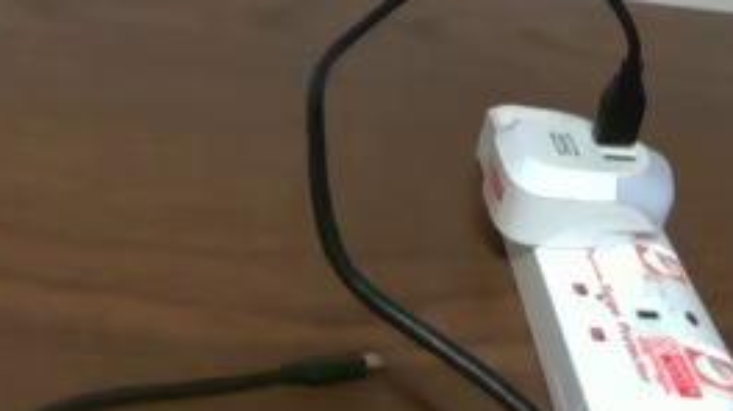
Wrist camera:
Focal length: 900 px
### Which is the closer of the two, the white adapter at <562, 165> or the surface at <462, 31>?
The white adapter at <562, 165> is closest.

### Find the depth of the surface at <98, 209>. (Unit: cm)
Somewhere near 37 cm.

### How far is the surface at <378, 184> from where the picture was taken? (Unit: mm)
Estimated at 413 mm.

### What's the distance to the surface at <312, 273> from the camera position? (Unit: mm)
Close to 360 mm.

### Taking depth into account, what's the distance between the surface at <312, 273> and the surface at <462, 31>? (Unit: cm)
About 24 cm, straight-line.

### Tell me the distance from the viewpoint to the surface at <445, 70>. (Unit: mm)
Depth: 505 mm.

